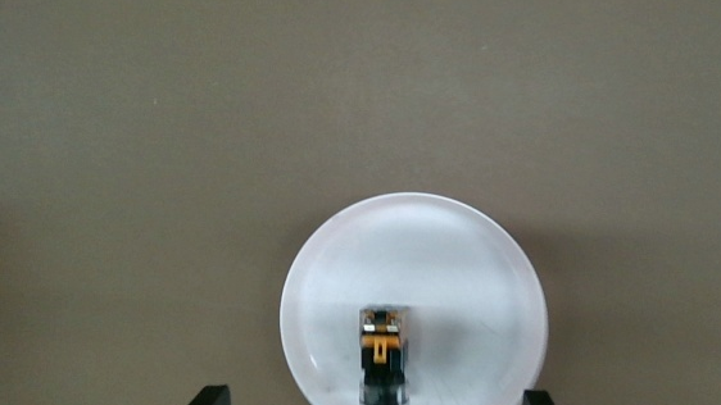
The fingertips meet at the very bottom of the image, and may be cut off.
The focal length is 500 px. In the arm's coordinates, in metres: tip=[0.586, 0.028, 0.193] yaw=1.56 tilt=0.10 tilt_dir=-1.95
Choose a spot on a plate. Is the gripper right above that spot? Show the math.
Plate: pixel (426, 254)
Going straight down, the gripper lands at: (422, 283)
Gap right in the image ≈ 0.004 m
Gap up in the image ≈ 0.021 m
Image right, in the arm's axes = (cos(yaw), sin(yaw)) = (cos(1.56), sin(1.56)) = (0.011, 1.000)
Image up, in the arm's axes = (-sin(yaw), cos(yaw)) = (-1.000, 0.011)
Move = gap right · image right + gap up · image up = 0.004 · (0.011, 1.000) + 0.021 · (-1.000, 0.011) = (-0.021, 0.004) m
Goal = tip + move = (0.586, 0.028) + (-0.021, 0.004) = (0.565, 0.032) m
Length of the move = √((-0.021)² + 0.004²) = 0.021 m
Lined up (within 0.02 m)? 0.021 ≥ 0.02, so no
